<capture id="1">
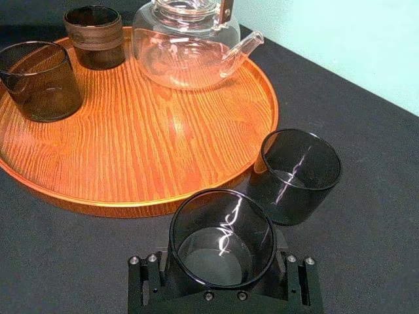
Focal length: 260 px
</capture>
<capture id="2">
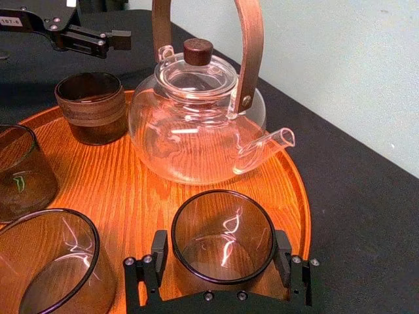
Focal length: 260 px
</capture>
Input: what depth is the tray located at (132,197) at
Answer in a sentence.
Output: From the viewpoint of this photo, the tray located at (132,197) is 25.1 cm away.
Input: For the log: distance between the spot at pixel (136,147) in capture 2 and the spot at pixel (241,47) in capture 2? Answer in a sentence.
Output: In the real scene, the spot at pixel (136,147) in capture 2 and the spot at pixel (241,47) in capture 2 are separated by 32.4 cm, point to point.
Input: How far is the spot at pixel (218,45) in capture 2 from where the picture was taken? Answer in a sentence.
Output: The z-distance from the camera to the spot at pixel (218,45) in capture 2 is 53.5 cm.
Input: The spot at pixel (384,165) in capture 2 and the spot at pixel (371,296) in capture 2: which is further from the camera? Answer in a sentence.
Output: Checking the spot at pixel (384,165) in capture 2 against the spot at pixel (371,296) in capture 2, the farther from the camera turns out to be the spot at pixel (384,165) in capture 2.
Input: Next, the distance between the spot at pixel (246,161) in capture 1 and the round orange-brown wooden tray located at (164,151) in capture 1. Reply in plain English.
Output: Straight-line distance, the spot at pixel (246,161) in capture 1 to the round orange-brown wooden tray located at (164,151) in capture 1: 8.6 cm.
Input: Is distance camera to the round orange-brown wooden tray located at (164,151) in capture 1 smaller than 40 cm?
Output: yes
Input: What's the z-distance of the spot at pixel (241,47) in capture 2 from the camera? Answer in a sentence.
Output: The camera is separated from the spot at pixel (241,47) in capture 2 by 48.2 cm.
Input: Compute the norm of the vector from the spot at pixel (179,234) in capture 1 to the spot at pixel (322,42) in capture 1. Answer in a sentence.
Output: The spot at pixel (179,234) in capture 1 and the spot at pixel (322,42) in capture 1 sit about 39.1 cm from each other.
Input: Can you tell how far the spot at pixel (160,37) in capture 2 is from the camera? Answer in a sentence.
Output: Relative to the camera, the spot at pixel (160,37) in capture 2 sits at a depth of 25.8 cm.
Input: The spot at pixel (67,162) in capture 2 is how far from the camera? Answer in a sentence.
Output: The camera is separated from the spot at pixel (67,162) in capture 2 by 27.9 cm.
